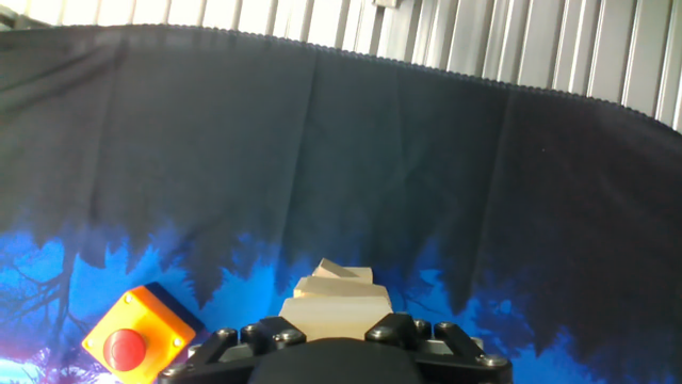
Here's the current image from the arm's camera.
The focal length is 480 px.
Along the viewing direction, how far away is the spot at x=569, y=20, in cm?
roughly 54.1 centimeters
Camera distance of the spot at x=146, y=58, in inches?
roughly 21.4 inches
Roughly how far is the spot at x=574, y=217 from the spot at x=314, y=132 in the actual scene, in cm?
roughly 30.1 centimeters
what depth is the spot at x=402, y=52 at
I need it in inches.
roughly 21.3 inches
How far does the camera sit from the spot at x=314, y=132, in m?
roughly 0.539 meters
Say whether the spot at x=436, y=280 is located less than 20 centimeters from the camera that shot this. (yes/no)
no
